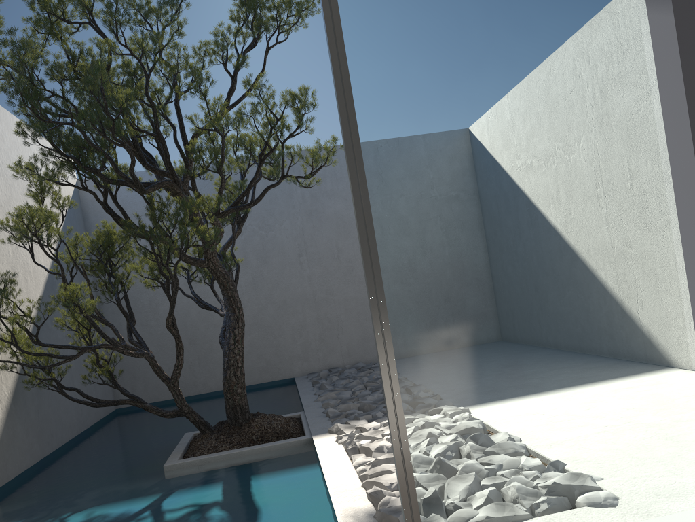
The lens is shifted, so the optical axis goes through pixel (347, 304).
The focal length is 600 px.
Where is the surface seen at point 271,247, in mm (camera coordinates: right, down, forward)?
(-930, -706, 7377)

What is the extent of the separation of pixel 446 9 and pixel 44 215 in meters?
2.80

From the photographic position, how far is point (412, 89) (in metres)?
1.60

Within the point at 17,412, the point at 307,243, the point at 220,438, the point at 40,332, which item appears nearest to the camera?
the point at 220,438

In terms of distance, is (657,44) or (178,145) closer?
(657,44)

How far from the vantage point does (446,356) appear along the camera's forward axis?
5.31ft

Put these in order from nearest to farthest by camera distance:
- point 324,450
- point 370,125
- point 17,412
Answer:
1. point 370,125
2. point 324,450
3. point 17,412

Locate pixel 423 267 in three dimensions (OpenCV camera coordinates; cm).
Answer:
(20, -10, 161)

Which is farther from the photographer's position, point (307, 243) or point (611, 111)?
point (307, 243)

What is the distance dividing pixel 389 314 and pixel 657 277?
0.77 metres

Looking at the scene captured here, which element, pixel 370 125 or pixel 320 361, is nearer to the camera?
pixel 370 125

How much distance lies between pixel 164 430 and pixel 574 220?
15.4 feet

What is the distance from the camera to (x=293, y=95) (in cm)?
360

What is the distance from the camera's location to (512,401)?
1641 millimetres

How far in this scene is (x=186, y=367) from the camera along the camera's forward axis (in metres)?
7.25

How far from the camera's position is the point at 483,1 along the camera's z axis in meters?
1.63

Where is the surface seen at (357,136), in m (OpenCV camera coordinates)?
(0.03, -0.44, 1.57)

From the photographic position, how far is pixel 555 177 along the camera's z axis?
5.43ft

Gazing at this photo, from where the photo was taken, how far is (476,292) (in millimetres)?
1627

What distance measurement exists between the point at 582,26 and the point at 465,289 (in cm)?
80

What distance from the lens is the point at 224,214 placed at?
3.88 metres

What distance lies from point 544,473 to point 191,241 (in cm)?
264

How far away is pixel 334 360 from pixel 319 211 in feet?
6.09
